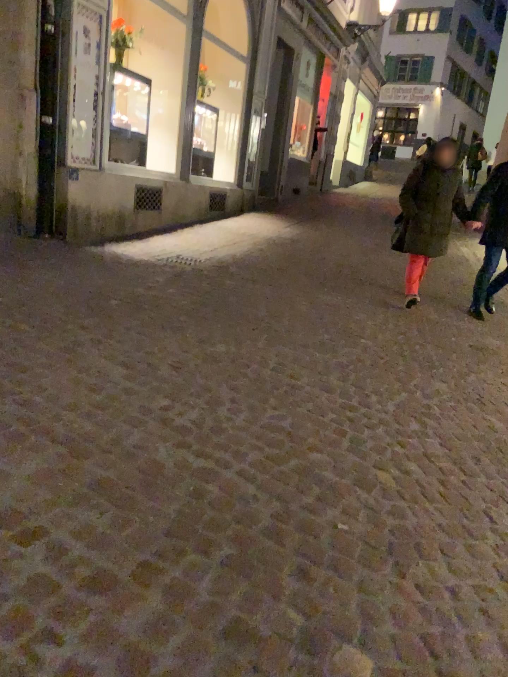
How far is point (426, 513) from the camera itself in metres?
2.21

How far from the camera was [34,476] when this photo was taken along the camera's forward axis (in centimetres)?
196

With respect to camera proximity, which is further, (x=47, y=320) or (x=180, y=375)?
(x=47, y=320)

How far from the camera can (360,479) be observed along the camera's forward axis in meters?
2.35

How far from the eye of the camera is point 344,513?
2.10 metres

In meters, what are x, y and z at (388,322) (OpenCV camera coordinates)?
(1.17, -0.07, 4.83)

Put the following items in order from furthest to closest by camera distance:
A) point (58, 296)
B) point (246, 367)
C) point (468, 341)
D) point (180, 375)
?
1. point (468, 341)
2. point (58, 296)
3. point (246, 367)
4. point (180, 375)

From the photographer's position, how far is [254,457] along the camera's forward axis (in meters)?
2.36

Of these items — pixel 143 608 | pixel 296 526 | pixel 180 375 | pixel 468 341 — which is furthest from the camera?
pixel 468 341

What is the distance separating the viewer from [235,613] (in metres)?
1.55

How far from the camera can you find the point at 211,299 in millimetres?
4570

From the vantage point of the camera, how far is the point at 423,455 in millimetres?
2672

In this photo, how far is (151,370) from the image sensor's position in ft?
9.94

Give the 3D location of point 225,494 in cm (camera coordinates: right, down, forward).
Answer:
(-10, 61, 207)

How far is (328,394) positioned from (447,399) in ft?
2.65

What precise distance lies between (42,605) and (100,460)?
716 mm

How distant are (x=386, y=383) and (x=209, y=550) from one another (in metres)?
1.98

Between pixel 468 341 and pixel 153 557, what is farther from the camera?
pixel 468 341

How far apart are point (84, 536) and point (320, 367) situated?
2067 millimetres

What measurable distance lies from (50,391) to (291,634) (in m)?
1.58

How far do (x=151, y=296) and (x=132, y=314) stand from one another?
52 cm

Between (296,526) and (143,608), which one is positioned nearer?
(143,608)

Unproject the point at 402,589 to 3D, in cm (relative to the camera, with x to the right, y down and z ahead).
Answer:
(47, 82, 177)
